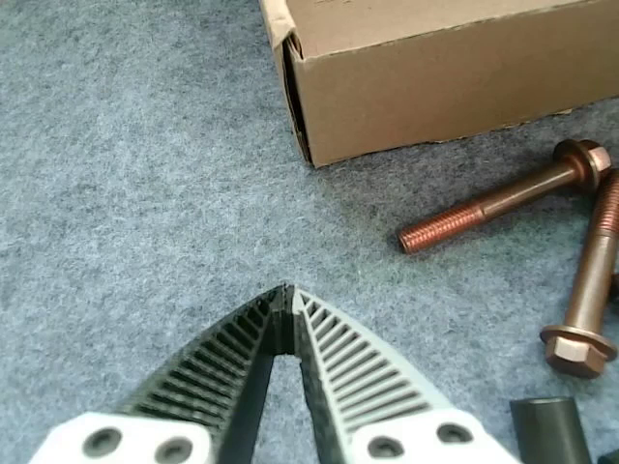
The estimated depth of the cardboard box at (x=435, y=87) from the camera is 5.4in.
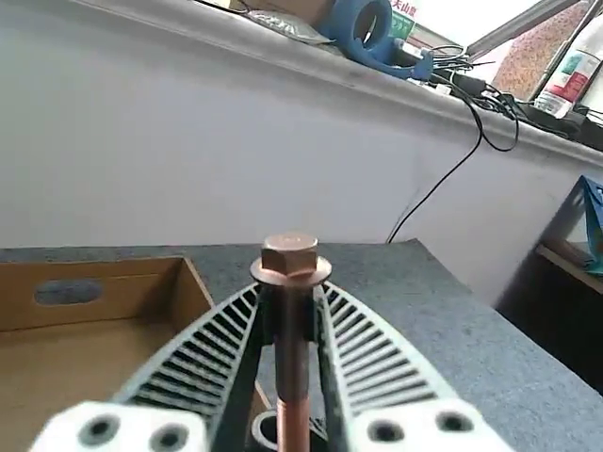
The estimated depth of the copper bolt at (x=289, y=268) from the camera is 4.5in.
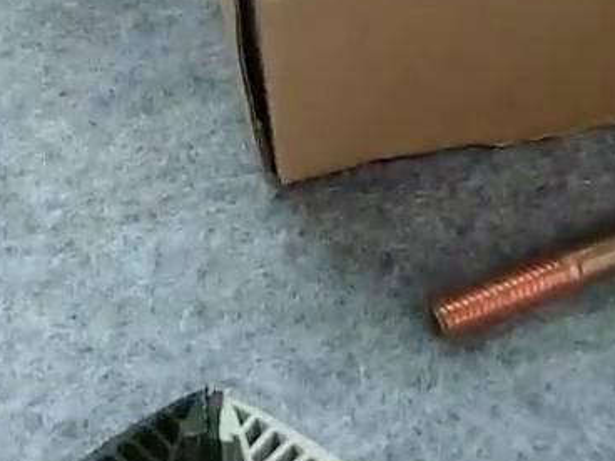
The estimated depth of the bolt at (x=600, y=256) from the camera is 6.0in.
